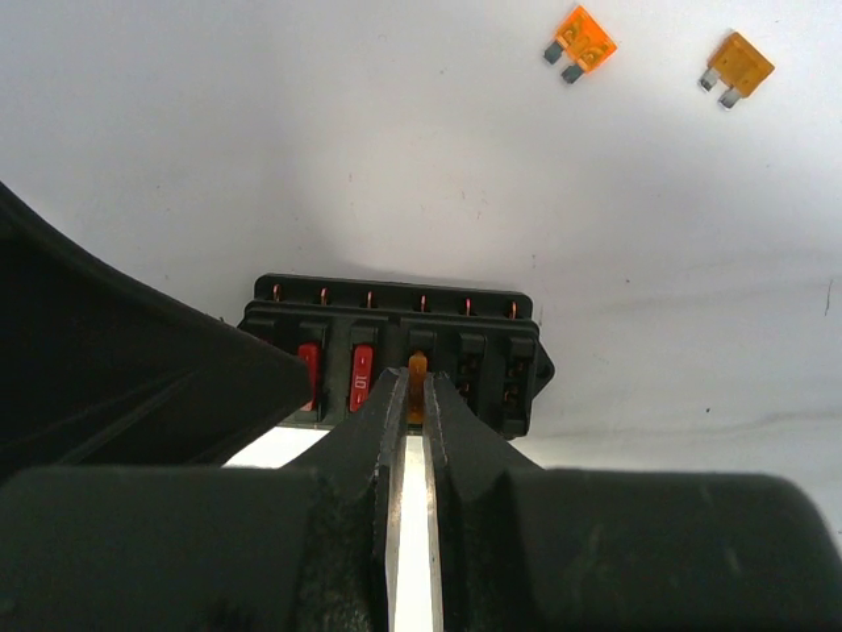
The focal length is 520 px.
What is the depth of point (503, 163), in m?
0.179
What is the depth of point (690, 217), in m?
0.184
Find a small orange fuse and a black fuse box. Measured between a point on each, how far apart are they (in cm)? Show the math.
Small orange fuse: at (580, 38), depth ≈ 17.2 cm
Black fuse box: at (351, 329), depth ≈ 16.0 cm
Difference across the image ≈ 12.3 cm
Depth difference = 17.2 − 16.0 = 1.2 cm
Distance = √(difference across the image² + depth difference²) = √(12.3² + 1.2²) = 12.4 cm
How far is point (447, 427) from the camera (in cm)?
9.8
